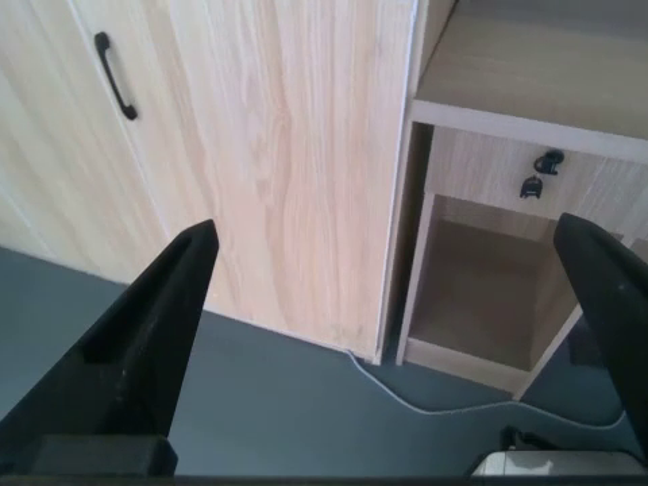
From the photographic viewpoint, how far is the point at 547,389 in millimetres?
1007

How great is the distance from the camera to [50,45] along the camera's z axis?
655 millimetres

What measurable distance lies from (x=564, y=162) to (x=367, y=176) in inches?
9.89

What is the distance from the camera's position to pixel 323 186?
671 mm

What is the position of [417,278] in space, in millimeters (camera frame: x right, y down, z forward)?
(172, 66, 798)

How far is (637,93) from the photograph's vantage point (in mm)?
532

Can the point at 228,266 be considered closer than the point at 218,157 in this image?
No

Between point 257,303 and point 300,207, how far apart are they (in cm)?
34.0

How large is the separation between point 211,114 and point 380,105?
9.76 inches

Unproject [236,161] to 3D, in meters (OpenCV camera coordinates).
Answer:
(-0.132, -0.124, 0.690)

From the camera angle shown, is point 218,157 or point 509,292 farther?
point 509,292

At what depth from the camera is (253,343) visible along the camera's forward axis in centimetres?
111.4

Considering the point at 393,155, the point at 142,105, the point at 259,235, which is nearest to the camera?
the point at 393,155

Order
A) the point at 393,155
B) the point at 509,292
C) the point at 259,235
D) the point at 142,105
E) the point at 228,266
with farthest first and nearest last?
the point at 509,292, the point at 228,266, the point at 259,235, the point at 142,105, the point at 393,155

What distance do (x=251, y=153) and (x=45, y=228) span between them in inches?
27.61

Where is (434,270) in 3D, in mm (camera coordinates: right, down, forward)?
(271, 69, 1074)

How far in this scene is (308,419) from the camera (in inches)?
39.14

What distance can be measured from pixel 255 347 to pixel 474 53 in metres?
0.815

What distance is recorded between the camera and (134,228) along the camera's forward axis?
92.9cm

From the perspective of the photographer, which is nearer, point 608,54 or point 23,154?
point 608,54

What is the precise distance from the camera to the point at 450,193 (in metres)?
0.620

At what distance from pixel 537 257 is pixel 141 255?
37.03 inches

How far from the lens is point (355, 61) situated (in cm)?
51.5
